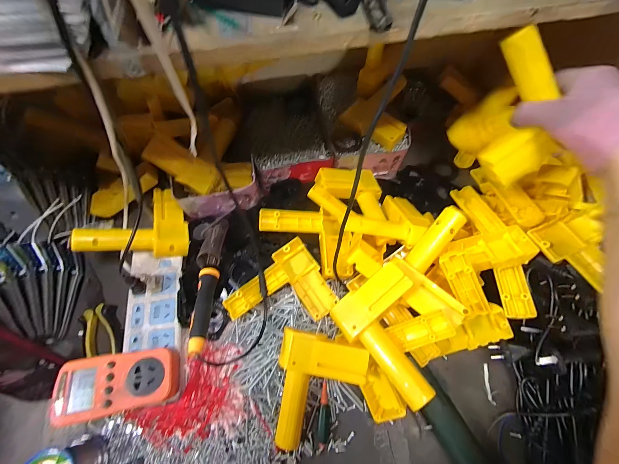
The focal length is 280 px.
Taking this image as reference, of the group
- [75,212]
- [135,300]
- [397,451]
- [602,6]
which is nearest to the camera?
[602,6]

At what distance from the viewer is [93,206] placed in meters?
0.474

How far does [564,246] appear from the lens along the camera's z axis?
0.363m

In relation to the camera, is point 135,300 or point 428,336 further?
point 135,300

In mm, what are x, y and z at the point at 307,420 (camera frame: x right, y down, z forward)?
(-3, 257, 376)

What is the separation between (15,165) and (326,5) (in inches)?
16.84

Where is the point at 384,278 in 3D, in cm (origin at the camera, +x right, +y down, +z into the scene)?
(9.7, 6.0, 35.2)

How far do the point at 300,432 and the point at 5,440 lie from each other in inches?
15.74

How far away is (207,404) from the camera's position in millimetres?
367

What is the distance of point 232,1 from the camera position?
237 mm

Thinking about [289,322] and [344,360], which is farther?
[289,322]

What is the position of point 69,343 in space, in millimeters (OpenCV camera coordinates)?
(-359, 167, 412)

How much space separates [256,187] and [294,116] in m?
0.191

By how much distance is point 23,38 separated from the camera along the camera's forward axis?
205mm

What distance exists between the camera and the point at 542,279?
0.380 meters

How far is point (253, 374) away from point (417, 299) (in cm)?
24.7

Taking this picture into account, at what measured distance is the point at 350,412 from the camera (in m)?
0.383

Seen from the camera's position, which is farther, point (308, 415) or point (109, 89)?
point (109, 89)

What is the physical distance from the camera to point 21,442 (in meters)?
0.369

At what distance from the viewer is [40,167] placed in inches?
15.62

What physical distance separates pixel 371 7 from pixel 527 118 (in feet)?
0.679

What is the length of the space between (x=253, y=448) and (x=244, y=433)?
2.1cm

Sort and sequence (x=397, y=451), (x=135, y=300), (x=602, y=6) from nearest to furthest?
(x=602, y=6) → (x=397, y=451) → (x=135, y=300)
